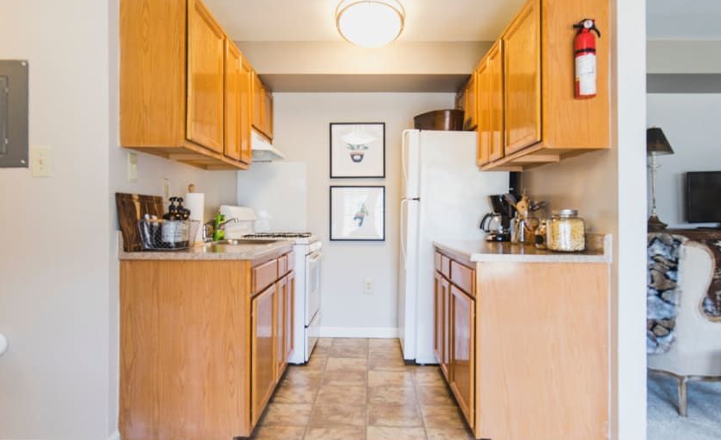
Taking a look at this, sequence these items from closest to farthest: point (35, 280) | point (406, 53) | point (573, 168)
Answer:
point (35, 280) < point (573, 168) < point (406, 53)

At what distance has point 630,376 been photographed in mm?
1787

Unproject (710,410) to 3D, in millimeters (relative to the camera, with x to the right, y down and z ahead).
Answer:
(1897, 1033, 2239)

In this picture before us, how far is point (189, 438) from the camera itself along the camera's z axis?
1.83m

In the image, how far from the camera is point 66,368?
5.76ft

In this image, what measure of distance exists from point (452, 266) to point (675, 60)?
252cm

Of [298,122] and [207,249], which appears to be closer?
[207,249]

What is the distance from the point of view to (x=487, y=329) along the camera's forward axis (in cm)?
184

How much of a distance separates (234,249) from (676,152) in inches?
166

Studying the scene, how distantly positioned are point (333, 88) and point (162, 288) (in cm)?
232

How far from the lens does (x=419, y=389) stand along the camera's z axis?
2.53 metres

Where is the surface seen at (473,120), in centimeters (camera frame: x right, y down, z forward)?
(83, -73, 297)

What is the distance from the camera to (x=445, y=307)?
2.49 m

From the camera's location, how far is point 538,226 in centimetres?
237

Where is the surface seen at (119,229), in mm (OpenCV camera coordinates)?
(-1090, 43, 1804)

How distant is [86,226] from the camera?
5.72 ft

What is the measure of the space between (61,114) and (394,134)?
2491mm

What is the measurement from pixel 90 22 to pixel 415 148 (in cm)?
198

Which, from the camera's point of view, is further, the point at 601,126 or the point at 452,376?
the point at 452,376

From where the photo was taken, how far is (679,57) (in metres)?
3.11

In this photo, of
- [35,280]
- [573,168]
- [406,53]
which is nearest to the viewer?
[35,280]

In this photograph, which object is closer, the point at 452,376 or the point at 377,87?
the point at 452,376

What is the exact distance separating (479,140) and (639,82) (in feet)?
3.62
